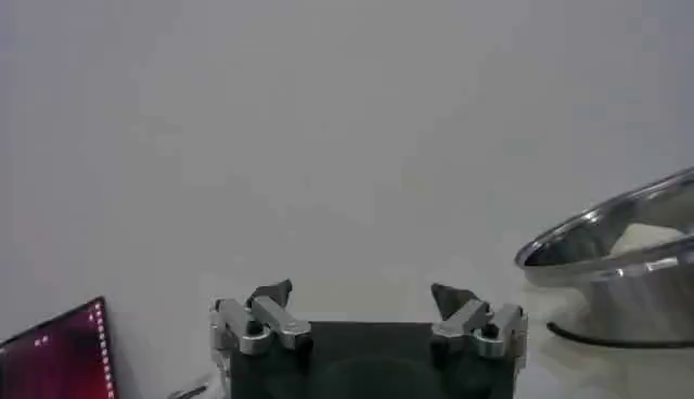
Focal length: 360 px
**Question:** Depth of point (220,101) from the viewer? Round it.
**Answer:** About 69 cm.

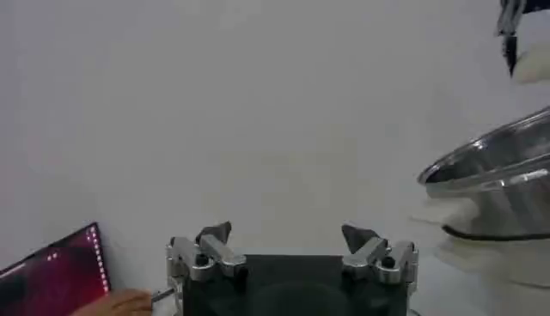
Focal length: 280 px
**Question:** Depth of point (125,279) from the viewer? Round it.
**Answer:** About 74 cm.

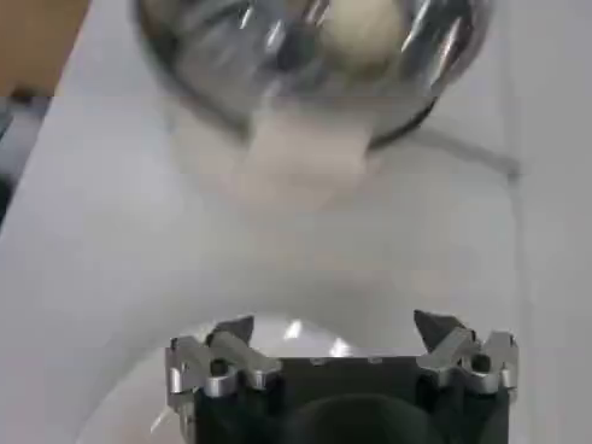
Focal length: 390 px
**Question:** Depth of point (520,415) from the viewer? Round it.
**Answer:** About 42 cm.

